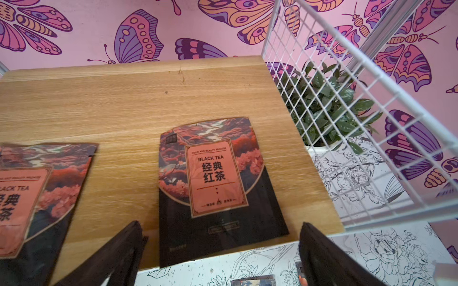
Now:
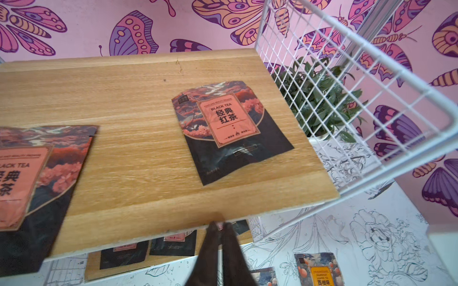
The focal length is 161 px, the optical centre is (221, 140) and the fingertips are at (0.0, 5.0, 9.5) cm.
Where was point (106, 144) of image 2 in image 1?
[105, 164]
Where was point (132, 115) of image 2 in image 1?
[132, 132]
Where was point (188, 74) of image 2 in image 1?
[190, 85]
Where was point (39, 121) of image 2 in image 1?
[40, 137]
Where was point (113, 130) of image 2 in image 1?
[112, 148]
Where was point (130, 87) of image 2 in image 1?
[131, 100]
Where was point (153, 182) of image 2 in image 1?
[151, 208]
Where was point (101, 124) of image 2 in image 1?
[101, 141]
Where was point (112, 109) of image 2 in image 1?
[112, 125]
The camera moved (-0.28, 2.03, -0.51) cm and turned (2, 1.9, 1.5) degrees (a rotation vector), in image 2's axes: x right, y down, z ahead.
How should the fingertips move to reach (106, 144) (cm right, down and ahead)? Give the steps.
Same point in image 1: (105, 164)
Lens distortion: small
With the camera's turn undone = (105, 164) rotated by (-2, -1.9, -1.5) degrees = (97, 174)
Disparity in y = 174 - 144 = 30 px
Pixels from centre = 174 - 140 = 34 px
Depth = (focal length * move down - pixels from centre * move ahead) / disparity = (161 * 2.03 - 34 * (-0.51)) / 30 = (326.83 - (-17.34)) / 30 = 344.17 / 30 = 11.5 cm
Right of the camera = (x - centre x) * depth / focal length = (106 - 221) * 11.5 / 161 = -8.2 cm
Down from the camera = (y - centre y) * depth / focal length = (144 - 140) * 11.5 / 161 = 0.3 cm
From the fingertips = (right, down, depth) - fingertips = (-8.2, 0.3, 11.5) - (0.0, 5.0, 9.5) = (-8.2, -4.7, 2.0) cm
Is that point where the fingertips would close? no
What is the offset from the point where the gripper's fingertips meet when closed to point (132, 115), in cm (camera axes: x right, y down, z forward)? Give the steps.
Same point in image 1: (132, 132)
Lens distortion: small
With the camera's turn undone = (132, 132) rotated by (-2, -1.9, -1.5) degrees = (125, 140)
Disparity in y = 140 - 115 = 25 px
Pixels from centre = 140 - 140 = 0 px
Depth = (focal length * move down - pixels from centre * move ahead) / disparity = (161 * 2.03 - 0 * (-0.51)) / 25 = (326.83 - 0) / 25 = 326.83 / 25 = 13.1 cm
Right of the camera = (x - centre x) * depth / focal length = (132 - 221) * 13.1 / 161 = -7.2 cm
Down from the camera = (y - centre y) * depth / focal length = (115 - 140) * 13.1 / 161 = -2.0 cm
From the fingertips = (right, down, depth) - fingertips = (-7.2, -2.0, 13.1) - (0.0, 5.0, 9.5) = (-7.2, -7.0, 3.6) cm
Is that point where the fingertips would close? no
